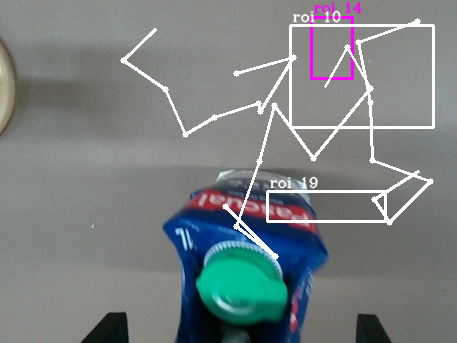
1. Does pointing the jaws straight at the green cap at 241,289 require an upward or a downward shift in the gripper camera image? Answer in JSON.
{"result": "up"}
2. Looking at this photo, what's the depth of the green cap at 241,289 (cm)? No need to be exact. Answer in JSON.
{"result_cm": 15}
